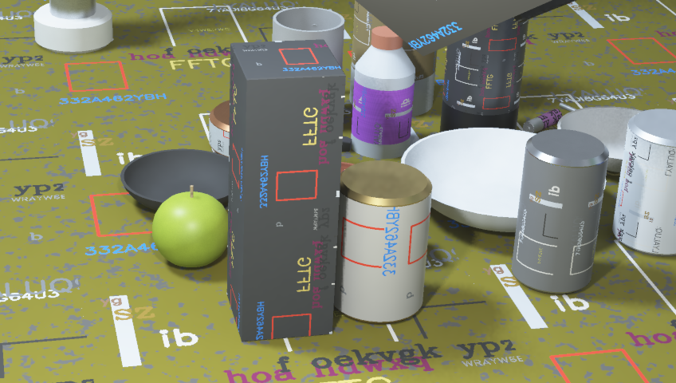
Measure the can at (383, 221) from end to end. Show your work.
True span ≈ 12.6 cm
Edge pixels: (378, 324), (387, 161)
Span in pixels = √((387 - 378)² + (324 - 161)²) = 163 px
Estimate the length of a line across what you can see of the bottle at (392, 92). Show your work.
True span ≈ 5.6 cm
Edge pixels: (354, 90), (413, 94)
Span in pixels = √((413 - 354)² + (94 - 90)²) = 59 px
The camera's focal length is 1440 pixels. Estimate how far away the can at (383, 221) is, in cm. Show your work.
Depth = focal length · true span / span in pixels = 1440 · 12.6 / 163 = 111.3 cm
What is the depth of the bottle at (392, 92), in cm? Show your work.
Depth = focal length · true span / span in pixels = 1440 · 5.6 / 59 = 136.7 cm
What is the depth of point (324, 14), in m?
1.446
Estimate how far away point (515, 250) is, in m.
1.184
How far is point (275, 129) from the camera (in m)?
1.014
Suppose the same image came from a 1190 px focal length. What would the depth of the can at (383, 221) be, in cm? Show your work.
Depth = focal length · true span / span in pixels = 1190 · 12.6 / 163 = 92.0 cm
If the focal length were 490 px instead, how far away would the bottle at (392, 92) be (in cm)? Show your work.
Depth = focal length · true span / span in pixels = 490 · 5.6 / 59 = 46.5 cm
